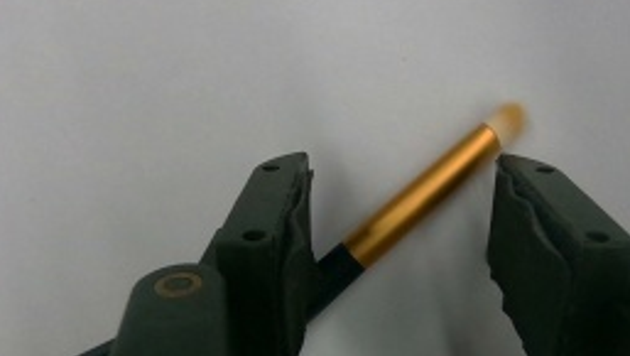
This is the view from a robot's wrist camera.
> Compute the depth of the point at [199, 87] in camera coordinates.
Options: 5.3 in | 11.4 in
5.3 in
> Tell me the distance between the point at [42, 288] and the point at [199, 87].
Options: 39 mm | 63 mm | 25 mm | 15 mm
63 mm
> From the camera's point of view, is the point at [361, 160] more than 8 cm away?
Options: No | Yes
Yes
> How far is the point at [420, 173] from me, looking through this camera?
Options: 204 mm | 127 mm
127 mm
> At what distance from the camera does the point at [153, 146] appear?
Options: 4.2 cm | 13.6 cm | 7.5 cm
13.6 cm
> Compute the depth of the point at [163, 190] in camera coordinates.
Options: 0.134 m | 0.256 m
0.134 m
